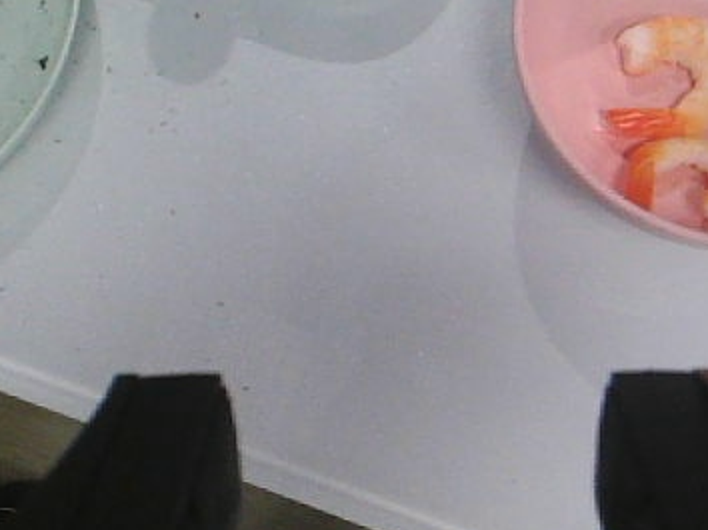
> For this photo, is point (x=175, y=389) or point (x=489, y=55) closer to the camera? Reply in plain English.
From the camera's viewpoint, the closer of point (x=175, y=389) and point (x=489, y=55) is point (x=175, y=389).
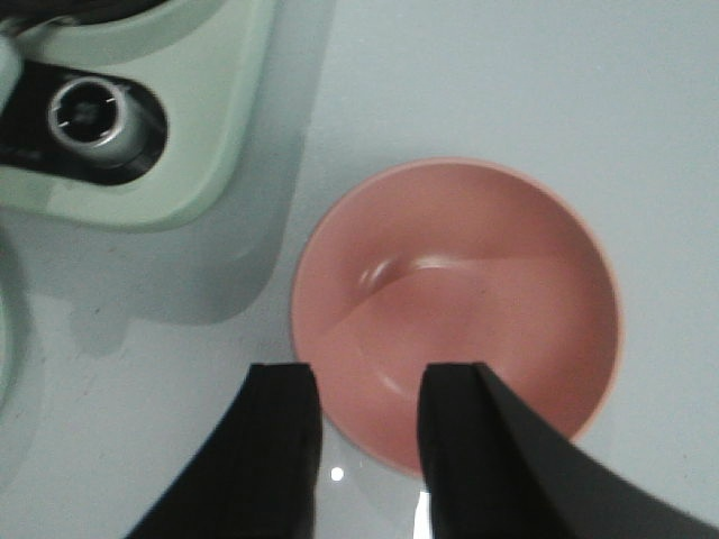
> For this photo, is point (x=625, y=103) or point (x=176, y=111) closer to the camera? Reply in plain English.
From the camera's viewpoint, the closer of point (x=625, y=103) and point (x=176, y=111) is point (x=176, y=111).
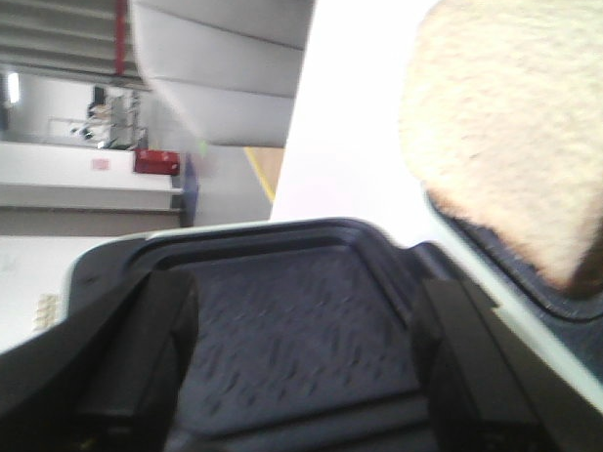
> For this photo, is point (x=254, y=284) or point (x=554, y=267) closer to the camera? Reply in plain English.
From the camera's viewpoint, the closer of point (x=254, y=284) and point (x=554, y=267) is point (x=554, y=267).
